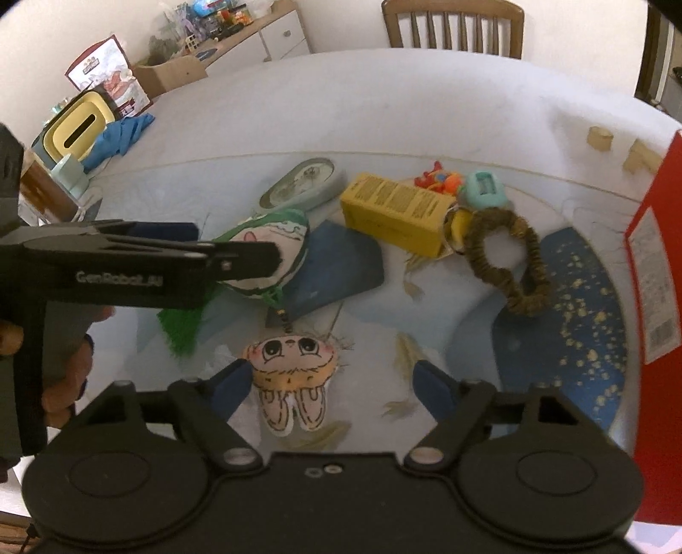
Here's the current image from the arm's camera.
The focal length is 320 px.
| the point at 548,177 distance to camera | 8 inches |
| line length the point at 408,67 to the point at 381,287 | 14 inches |
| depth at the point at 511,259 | 7 inches |
